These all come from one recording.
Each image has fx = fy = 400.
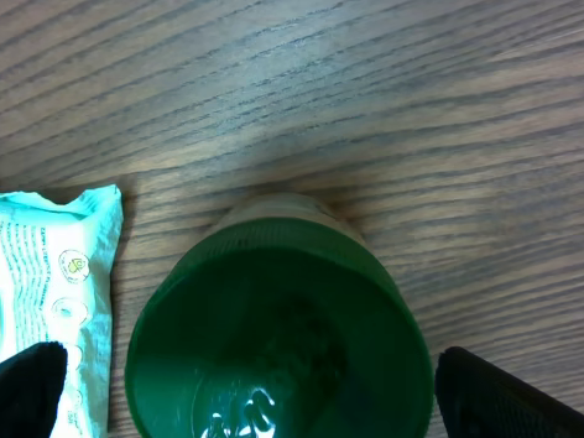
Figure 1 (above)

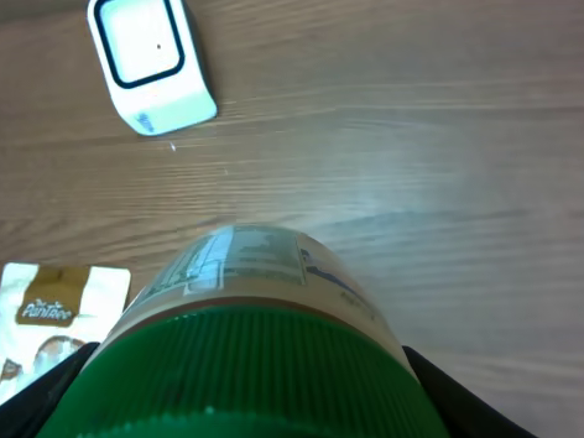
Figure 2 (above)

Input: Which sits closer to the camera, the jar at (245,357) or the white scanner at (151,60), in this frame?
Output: The jar.
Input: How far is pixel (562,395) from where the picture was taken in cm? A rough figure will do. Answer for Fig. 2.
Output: Roughly 33 cm.
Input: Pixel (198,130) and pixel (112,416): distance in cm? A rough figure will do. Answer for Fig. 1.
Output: Roughly 14 cm.
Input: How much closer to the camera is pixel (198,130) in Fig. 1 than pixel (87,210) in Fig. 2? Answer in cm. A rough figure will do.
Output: 25 cm.
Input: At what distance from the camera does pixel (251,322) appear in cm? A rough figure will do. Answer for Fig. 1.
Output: Roughly 8 cm.
